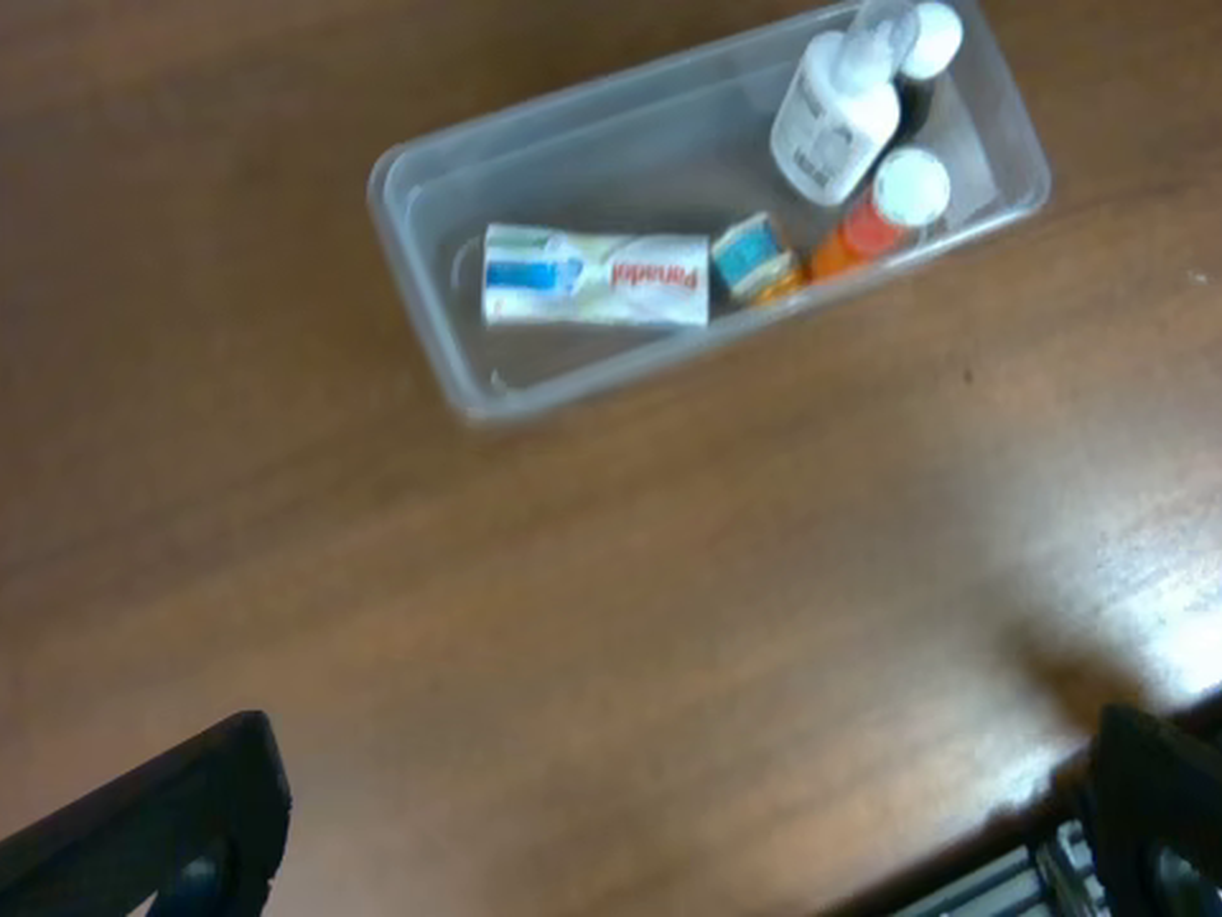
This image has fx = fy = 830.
Question: Where, left or right, would the white cap at (912, 179) be in a left-right mirrored copy of the picture?
Answer: left

Question: If a curtain were drawn across the photo starting from the right edge, would the white bottle at (838, 110) be hidden before the centre is?
Answer: yes

